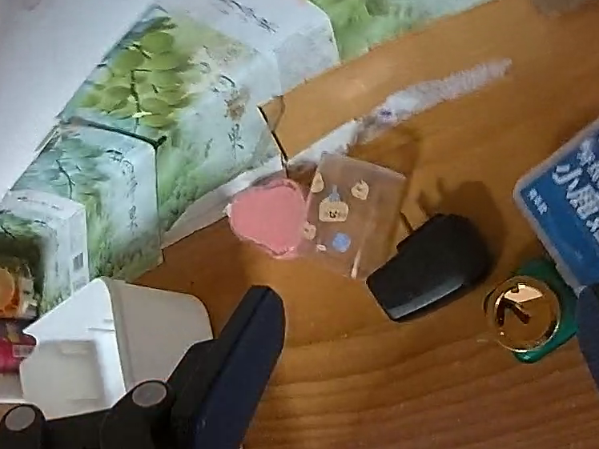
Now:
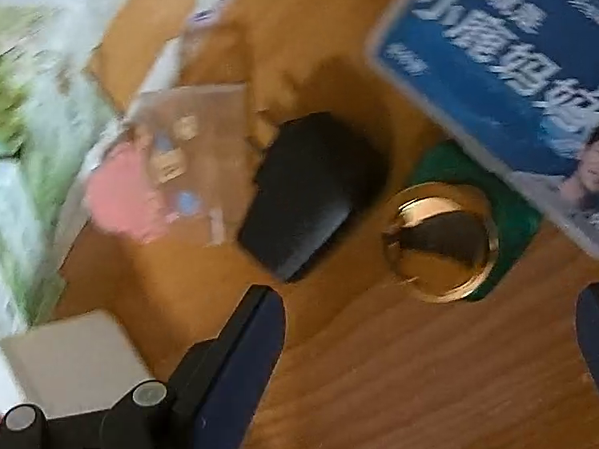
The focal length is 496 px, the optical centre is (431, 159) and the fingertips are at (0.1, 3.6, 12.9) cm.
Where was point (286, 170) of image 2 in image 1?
[423, 244]
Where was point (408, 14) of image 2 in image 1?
[547, 175]
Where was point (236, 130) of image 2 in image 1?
[391, 205]
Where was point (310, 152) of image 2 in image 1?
[444, 238]
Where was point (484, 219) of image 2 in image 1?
[555, 309]
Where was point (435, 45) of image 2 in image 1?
[557, 199]
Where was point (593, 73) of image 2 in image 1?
out of view
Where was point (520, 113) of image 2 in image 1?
[596, 253]
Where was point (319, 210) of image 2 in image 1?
[439, 278]
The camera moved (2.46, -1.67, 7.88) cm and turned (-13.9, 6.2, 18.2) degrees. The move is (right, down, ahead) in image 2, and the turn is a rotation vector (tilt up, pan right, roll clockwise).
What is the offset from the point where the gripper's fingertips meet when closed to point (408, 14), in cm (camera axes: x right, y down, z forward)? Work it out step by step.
In image 1: (547, 175)
Lens distortion: small
Corrected for the turn = (547, 175) rotated by (13.9, -6.2, -18.2) degrees = (475, 26)
Shift in x = 475 - 408 = 67 px
Pixels from centre = 475 - 431 = 44 px
Depth = (focal length × move right - pixels from centre × move ahead) / shift = (496 × 2.46 - 44 × 7.88) / 67 = (1220.16 - 346.72) / 67 = 873.44 / 67 = 13.0 cm
Right of the camera = (x - centre x) × depth / focal length = (408 - 431) × 13.0 / 496 = -0.6 cm
Down from the camera = (y - centre y) × depth / focal length = (14 - 159) × 13.0 / 496 = -3.8 cm
From the fingertips = (right, down, depth) - fingertips = (-0.6, -3.8, 13.0) - (0.1, 3.6, 12.9) = (-0.7, -7.4, 0.1) cm
Would the fingertips close on that exact spot? no
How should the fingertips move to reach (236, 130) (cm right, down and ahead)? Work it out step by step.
In image 1: (391, 205)
Lens distortion: too large to triangulate
Estimated depth ≈ 17.9 cm
Right of the camera ≈ -7.5 cm
Down from the camera ≈ -1.1 cm
From the fingertips = (right, down, depth) - fingertips = (-7.5, -1.1, 17.9) - (0.1, 3.6, 12.9) = (-7.6, -4.7, 5.0) cm
Would the fingertips close on that exact spot? no
